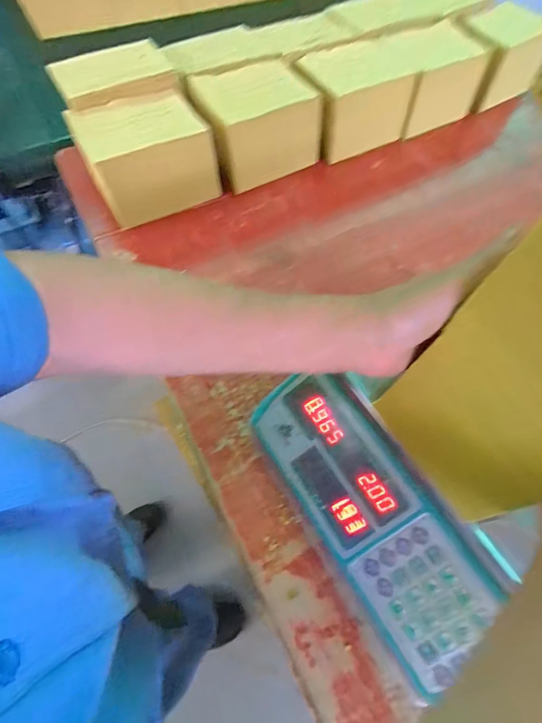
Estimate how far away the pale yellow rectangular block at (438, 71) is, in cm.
73.5
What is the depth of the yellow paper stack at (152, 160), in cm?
59.0
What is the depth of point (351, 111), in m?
0.623
